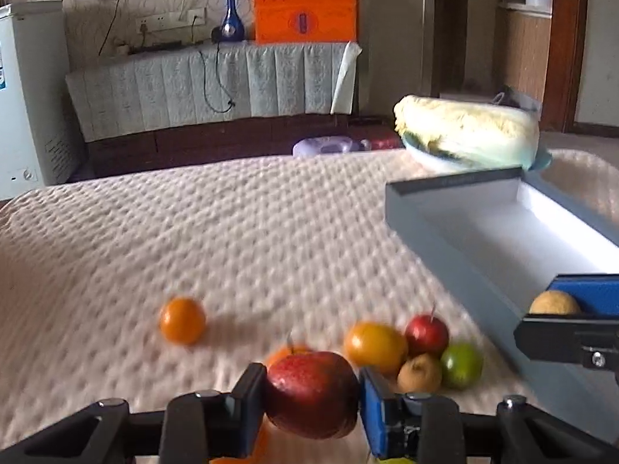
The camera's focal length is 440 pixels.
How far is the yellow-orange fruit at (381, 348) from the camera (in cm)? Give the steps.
Real size ≈ 3.9 cm
Edges: (346, 335), (406, 358)
Size in the image = √((406 - 346)² + (358 - 335)²) = 64 px
Distance = focal length · real size / size in the image = 440 · 3.9 / 64 = 26.8 cm
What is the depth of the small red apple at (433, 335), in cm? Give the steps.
Real size ≈ 2.9 cm
Edges: (404, 335), (450, 335)
Size in the image = 450 - 404 = 46 px
Distance = focal length · real size / size in the image = 440 · 2.9 / 46 = 27.7 cm
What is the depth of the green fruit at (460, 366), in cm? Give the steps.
Real size ≈ 3.0 cm
Edges: (456, 389), (466, 340)
Size in the image = √((466 - 456)² + (389 - 340)²) = 50 px
Distance = focal length · real size / size in the image = 440 · 3.0 / 50 = 26.4 cm
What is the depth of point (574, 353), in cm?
13.1
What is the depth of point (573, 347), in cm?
13.1
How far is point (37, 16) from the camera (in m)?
1.339
